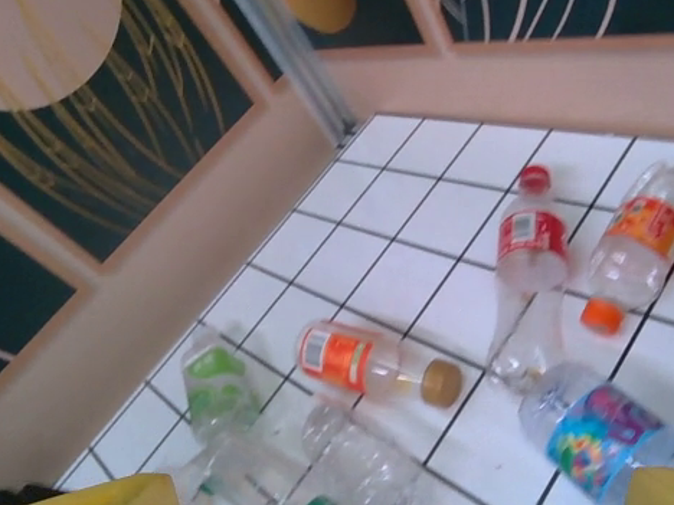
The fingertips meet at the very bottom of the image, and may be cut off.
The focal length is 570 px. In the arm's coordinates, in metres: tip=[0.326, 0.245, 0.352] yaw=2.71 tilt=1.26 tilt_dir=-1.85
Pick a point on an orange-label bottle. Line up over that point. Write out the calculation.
Orange-label bottle: pixel (645, 220)
Going straight down, the gripper lands: below the image
Gap right in the image ≈ 0.099 m
Gap up in the image ≈ 0.316 m
Image right, in the arm's axes = (cos(yaw), sin(yaw)) = (cos(2.71), sin(2.71)) = (-0.908, 0.418)
Image up, in the arm's axes = (-sin(yaw), cos(yaw)) = (-0.418, -0.908)
Move = gap right × image right + gap up × image up = 0.099 × (-0.908, 0.418) + 0.316 × (-0.418, -0.908) = (-0.222, -0.246) m
New position = tip + move = (0.326, 0.245) + (-0.222, -0.246) = (0.104, -0.001) m
Distance to move = √((-0.222)² + (-0.246)²) = 0.331 m
Lined up before moving (within 0.02 m)? 0.331 ≥ 0.02, so no
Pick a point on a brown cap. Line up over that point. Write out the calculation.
Brown cap: pixel (441, 386)
Going straight down, the gripper lands: below the image
Gap right in the image ≈ -0.094 m
Gap up in the image ≈ 0.230 m
Image right, in the arm's axes = (cos(yaw), sin(yaw)) = (cos(2.71), sin(2.71)) = (-0.908, 0.418)
Image up, in the arm's axes = (-sin(yaw), cos(yaw)) = (-0.418, -0.908)
Move = gap right × image right + gap up × image up = -0.094 × (-0.908, 0.418) + 0.230 × (-0.418, -0.908) = (-0.011, -0.248) m
New position = tip + move = (0.326, 0.245) + (-0.011, -0.248) = (0.315, -0.003) m
Distance to move = √((-0.011)² + (-0.248)²) = 0.248 m
Lined up before moving (within 0.02 m)? 0.248 ≥ 0.02, so no
